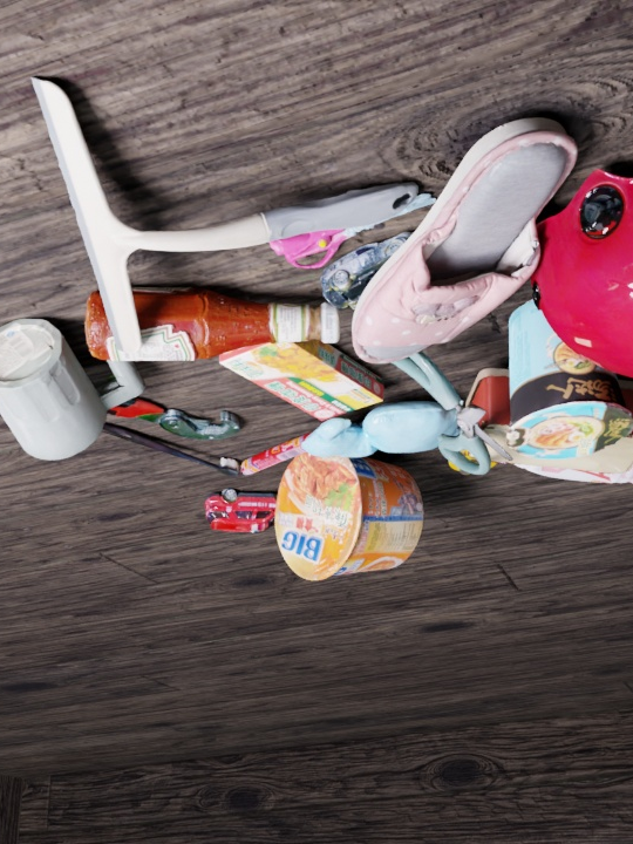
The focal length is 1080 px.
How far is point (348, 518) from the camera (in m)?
1.15
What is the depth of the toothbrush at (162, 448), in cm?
116.5
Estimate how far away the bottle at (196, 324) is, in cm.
89.3
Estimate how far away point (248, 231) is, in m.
0.75
